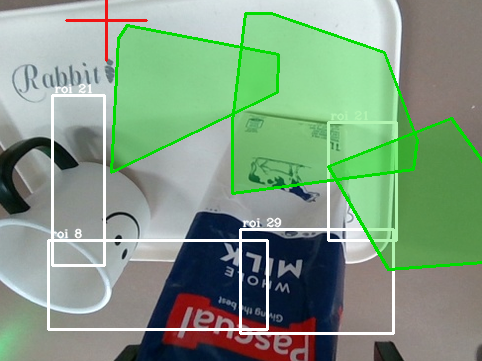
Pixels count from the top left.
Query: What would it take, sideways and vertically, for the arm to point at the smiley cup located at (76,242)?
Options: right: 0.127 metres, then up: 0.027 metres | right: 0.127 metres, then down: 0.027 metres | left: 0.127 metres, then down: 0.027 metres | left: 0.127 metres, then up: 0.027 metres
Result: left: 0.127 metres, then up: 0.027 metres
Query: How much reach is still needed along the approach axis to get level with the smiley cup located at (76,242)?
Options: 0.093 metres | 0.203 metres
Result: 0.093 metres
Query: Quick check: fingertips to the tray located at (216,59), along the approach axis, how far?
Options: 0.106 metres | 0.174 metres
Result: 0.106 metres
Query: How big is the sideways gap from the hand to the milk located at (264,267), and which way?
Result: right: 0.002 metres
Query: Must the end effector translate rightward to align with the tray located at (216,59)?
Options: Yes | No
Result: No
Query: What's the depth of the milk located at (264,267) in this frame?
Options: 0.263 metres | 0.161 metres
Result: 0.161 metres
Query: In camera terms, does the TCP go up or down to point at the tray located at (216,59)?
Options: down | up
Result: up
